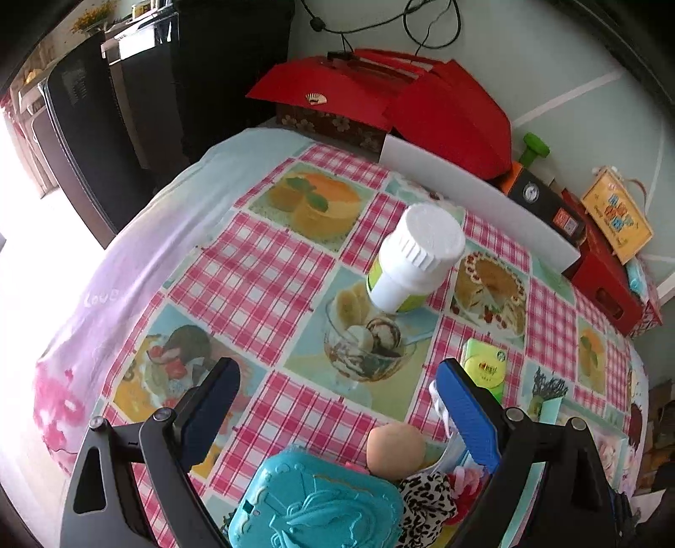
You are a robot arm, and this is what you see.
From the lens, the point at (430, 398) is about 20.7 centimetres away.
Of the point at (251, 274) and the point at (133, 181), the camera is farther from the point at (133, 181).
distance from the point at (157, 111) to the point at (430, 398) is roughly 73.8 centimetres
The distance separating the point at (181, 337) and the point at (251, 274) is roughly 8.9 centimetres.
In this photo, of the point at (400, 86) and the point at (181, 337), the one closer to the camera is the point at (181, 337).
Seen from the camera, the point at (157, 111) lies at a depth of 38.5 centimetres.
The z-distance from the camera to the point at (431, 456) is 18.1 centimetres.
